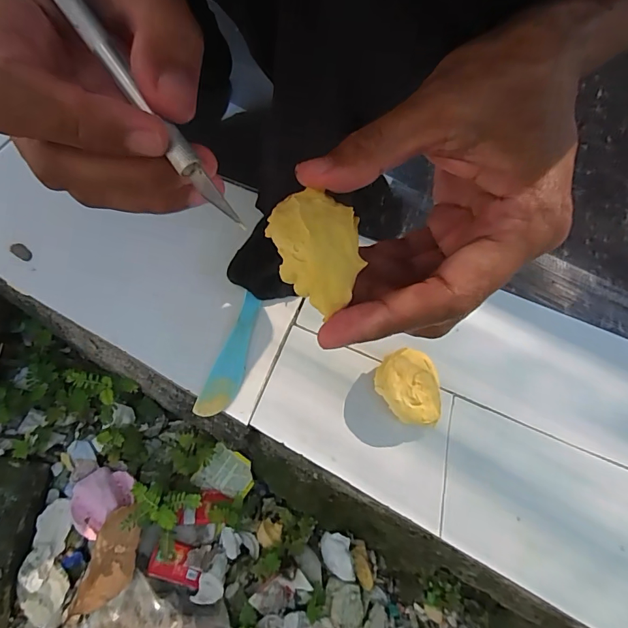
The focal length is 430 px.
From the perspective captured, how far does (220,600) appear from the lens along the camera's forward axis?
0.456m

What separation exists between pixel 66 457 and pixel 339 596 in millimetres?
327

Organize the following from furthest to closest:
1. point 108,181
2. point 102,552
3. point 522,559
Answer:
point 102,552, point 522,559, point 108,181

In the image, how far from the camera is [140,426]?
49.0 centimetres

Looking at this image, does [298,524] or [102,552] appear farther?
[298,524]

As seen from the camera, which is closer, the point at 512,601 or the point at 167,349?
the point at 167,349

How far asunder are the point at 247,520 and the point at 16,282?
13.65 inches

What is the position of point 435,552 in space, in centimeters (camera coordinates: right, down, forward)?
(11.3, 22.8, 46.5)

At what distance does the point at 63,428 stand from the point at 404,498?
14.57 inches

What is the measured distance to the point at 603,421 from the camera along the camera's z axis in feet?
1.475

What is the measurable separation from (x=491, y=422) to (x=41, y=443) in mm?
457

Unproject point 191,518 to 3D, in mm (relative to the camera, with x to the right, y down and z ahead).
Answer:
(-133, 212, 471)

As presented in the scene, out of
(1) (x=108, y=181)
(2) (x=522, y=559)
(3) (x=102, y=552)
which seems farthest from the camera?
(3) (x=102, y=552)

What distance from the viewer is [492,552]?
0.381m

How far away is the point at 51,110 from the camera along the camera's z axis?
0.103 metres

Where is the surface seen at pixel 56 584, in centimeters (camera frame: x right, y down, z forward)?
(-25.1, 25.8, 42.2)

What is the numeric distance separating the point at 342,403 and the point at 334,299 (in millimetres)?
274

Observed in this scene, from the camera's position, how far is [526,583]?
0.375 meters

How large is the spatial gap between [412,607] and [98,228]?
525 millimetres

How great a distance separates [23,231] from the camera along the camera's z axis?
16.45 inches

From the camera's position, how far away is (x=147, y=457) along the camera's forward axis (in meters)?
0.492

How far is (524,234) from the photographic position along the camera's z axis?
0.147 meters

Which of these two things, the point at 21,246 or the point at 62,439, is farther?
the point at 62,439
